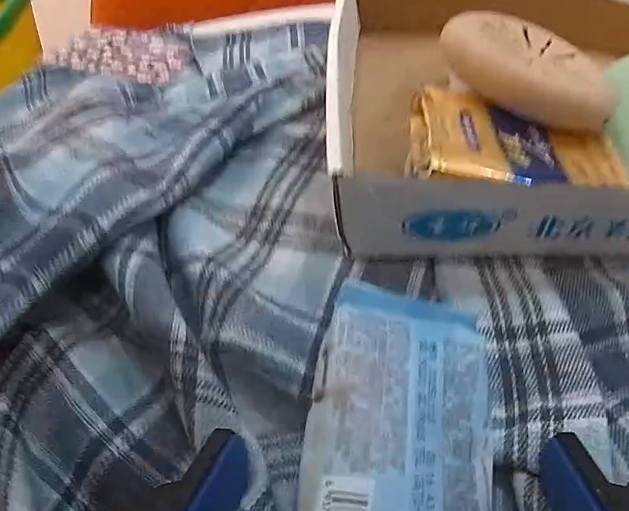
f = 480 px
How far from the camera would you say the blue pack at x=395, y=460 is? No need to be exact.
88 millimetres
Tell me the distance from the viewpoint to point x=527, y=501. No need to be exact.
99 millimetres
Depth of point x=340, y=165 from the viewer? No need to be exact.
137 millimetres
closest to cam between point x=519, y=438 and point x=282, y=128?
point x=519, y=438
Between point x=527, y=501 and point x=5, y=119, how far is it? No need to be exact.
287 millimetres
